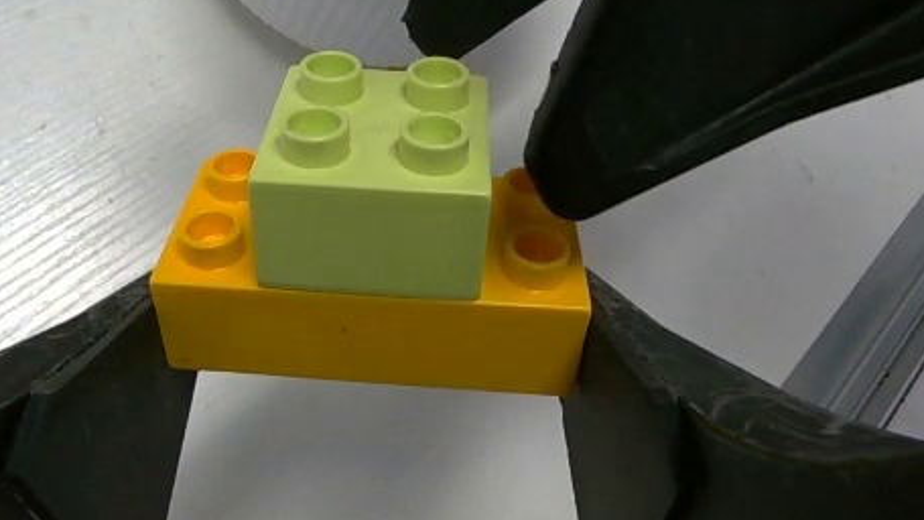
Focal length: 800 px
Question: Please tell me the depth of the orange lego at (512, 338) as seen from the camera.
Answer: It's roughly 11.5 cm from the lens.

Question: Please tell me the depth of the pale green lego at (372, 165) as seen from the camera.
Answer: It's roughly 10.5 cm from the lens.

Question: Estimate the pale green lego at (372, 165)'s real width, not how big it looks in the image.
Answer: Maybe 3.1 cm.

